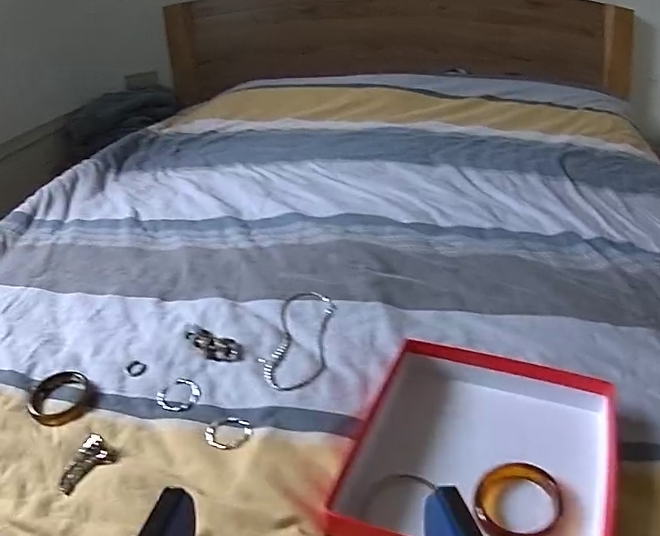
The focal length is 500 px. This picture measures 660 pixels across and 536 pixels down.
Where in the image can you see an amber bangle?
(519, 499)

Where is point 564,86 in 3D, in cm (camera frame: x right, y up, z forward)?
(81.3, 67.3, 154.3)

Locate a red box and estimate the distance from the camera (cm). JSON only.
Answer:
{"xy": [610, 469], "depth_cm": 31.7}

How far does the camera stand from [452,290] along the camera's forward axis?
1.978 ft

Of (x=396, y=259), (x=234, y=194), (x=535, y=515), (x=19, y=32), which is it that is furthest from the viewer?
(x=19, y=32)

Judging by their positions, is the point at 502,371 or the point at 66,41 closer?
the point at 502,371

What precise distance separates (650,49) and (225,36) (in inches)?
67.51

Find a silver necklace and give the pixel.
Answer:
(302, 340)

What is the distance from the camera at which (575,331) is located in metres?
0.518

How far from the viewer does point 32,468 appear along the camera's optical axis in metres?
0.380

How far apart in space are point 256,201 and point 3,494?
661mm

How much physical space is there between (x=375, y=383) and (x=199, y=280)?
1.025 ft

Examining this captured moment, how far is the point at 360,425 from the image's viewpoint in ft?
1.356

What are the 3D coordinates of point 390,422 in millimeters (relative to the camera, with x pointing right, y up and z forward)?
(54, -134, 420)

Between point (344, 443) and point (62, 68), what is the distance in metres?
2.085

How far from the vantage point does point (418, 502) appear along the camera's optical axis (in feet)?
1.137

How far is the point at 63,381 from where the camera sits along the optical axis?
0.484m

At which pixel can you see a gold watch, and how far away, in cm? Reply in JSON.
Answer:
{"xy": [87, 463], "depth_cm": 38.5}

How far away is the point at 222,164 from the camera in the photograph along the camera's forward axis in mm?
1177

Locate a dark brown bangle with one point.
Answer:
(64,396)

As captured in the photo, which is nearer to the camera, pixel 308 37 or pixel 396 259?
pixel 396 259

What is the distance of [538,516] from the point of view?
0.324 m
